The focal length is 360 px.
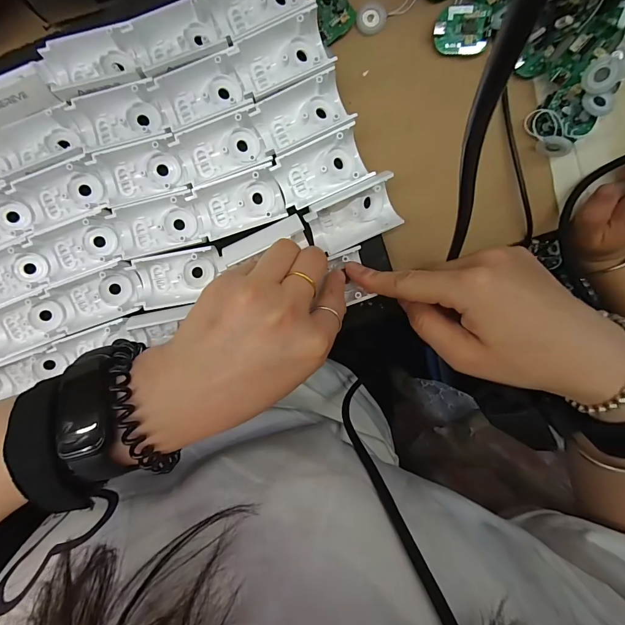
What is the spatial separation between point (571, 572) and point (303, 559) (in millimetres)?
143

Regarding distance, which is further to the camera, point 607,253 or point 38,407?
point 607,253

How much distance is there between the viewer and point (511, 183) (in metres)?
0.261

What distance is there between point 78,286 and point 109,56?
0.150 m

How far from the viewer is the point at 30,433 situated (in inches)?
6.29

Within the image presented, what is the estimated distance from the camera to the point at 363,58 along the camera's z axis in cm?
24.2

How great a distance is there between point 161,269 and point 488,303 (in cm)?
20.1

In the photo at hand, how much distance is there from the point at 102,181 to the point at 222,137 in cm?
8.6

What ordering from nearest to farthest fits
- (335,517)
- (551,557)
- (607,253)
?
1. (335,517)
2. (551,557)
3. (607,253)

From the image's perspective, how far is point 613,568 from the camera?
0.728 feet

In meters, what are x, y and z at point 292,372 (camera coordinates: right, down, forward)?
(-0.011, 0.027, 0.170)

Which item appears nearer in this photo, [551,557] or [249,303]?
[249,303]

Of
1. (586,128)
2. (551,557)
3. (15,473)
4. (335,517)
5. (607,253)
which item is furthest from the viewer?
(607,253)

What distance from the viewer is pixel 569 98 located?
24.3cm

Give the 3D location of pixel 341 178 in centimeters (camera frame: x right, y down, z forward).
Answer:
(1.7, -8.7, 22.9)

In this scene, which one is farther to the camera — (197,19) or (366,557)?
(197,19)

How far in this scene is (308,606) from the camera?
0.560ft

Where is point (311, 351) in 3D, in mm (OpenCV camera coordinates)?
(-2, 17, 167)

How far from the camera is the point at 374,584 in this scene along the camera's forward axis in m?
0.176

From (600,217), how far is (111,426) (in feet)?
1.067

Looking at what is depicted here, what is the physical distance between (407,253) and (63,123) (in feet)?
0.823

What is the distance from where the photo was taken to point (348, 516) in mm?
194

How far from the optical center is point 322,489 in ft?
0.662
